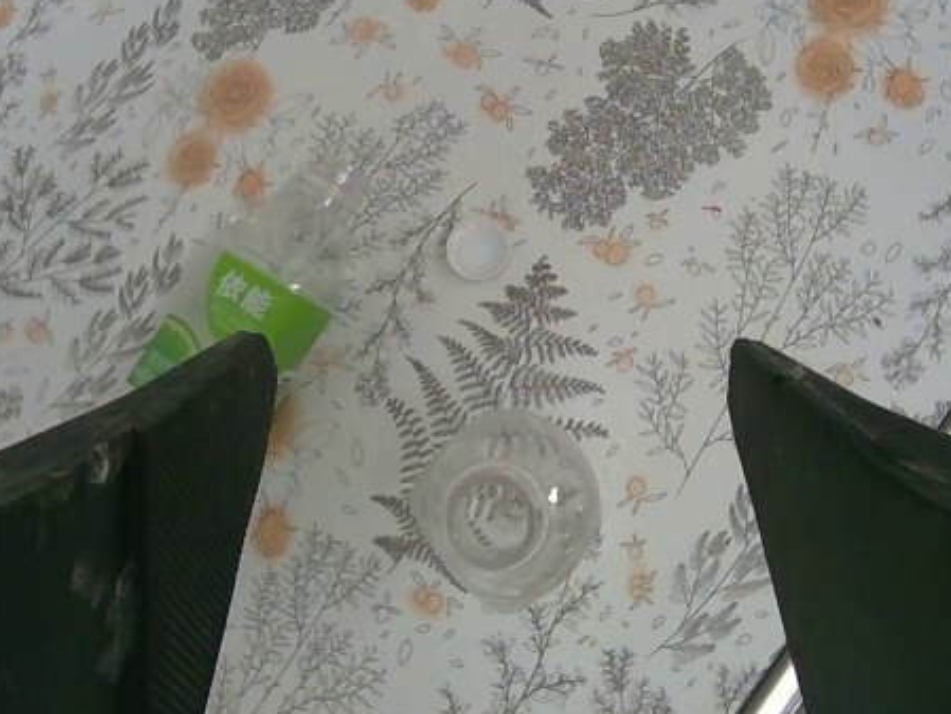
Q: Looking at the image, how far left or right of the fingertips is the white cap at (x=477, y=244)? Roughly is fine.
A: Left: 10 mm
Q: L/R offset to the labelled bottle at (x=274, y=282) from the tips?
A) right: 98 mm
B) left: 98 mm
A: B
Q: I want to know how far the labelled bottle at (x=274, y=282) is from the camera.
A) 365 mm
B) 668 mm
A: A
